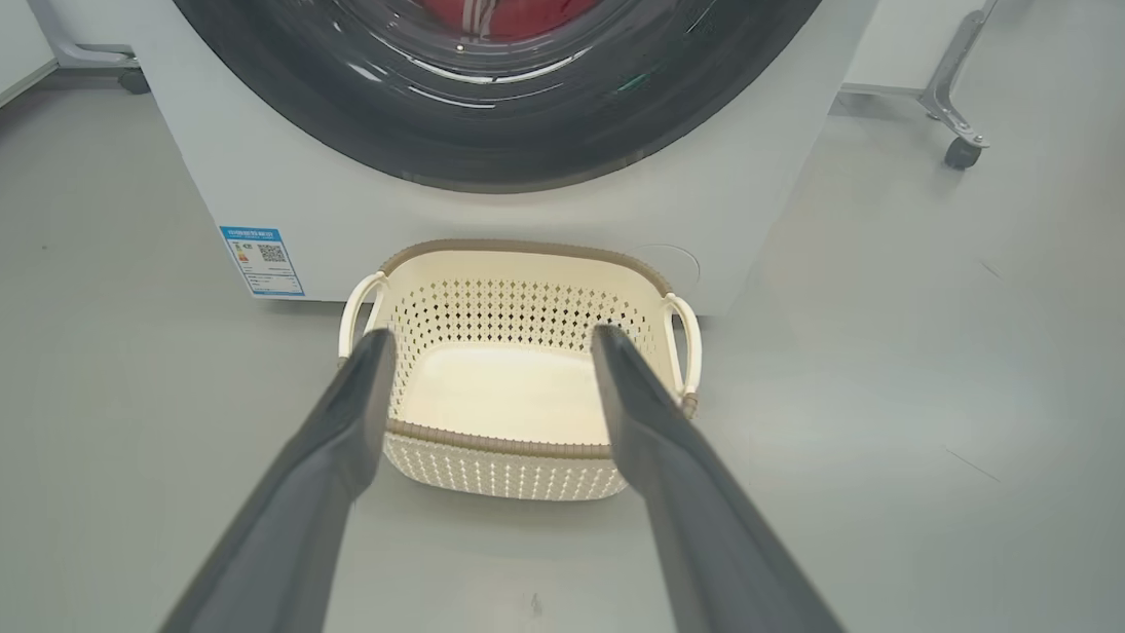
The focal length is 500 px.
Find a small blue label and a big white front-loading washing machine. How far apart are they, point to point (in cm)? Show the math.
Small blue label: pixel (255, 244), depth: about 54.2 cm
Big white front-loading washing machine: pixel (520, 66), depth: about 40.2 cm
Gap in the image plane: about 30.7 cm
Depth gap = 54.2 - 40.2 = 14.0 cm
Distance = sqrt(gap in the image plane^2 + depth gap^2) = sqrt(30.7^2 + 14.0^2) = 33.7 cm
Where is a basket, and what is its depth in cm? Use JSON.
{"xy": [492, 305], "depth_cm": 55.2}
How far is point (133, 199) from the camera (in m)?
0.775
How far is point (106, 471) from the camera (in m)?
0.475
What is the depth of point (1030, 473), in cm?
50.0
